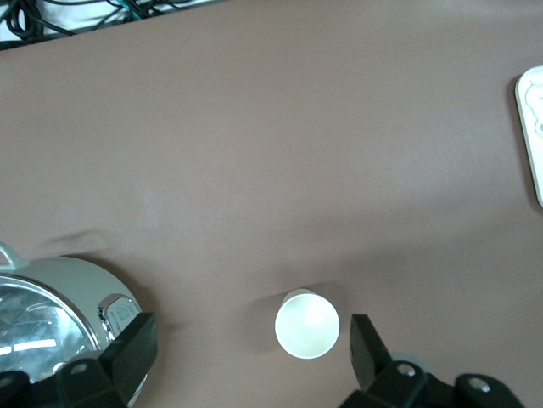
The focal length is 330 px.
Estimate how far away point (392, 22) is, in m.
0.495
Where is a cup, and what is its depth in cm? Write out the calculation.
Pixel: (308, 319)
Edge pixels: (278, 311), (336, 340)
Size in the image = sqrt((336 - 278)^2 + (340 - 311)^2) = 65 px
Real size: about 7.6 cm
Distance from the camera = focal length * real size / size in the image = 330 * 7.6 / 65 = 38.6 cm
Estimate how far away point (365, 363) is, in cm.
12.5
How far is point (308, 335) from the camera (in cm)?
39.3
